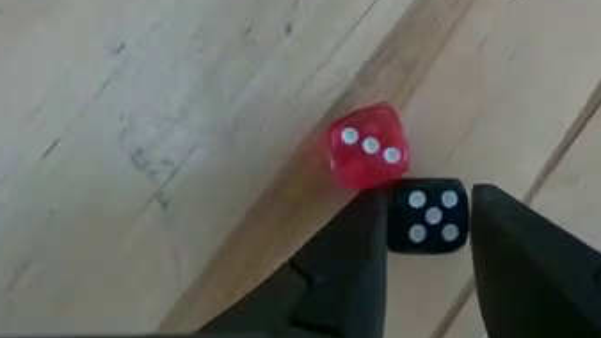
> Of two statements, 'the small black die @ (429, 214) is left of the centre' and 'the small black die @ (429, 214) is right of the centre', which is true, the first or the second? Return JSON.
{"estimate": "the second"}
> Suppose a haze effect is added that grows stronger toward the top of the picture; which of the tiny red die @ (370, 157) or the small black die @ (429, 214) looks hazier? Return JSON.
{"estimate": "the tiny red die"}
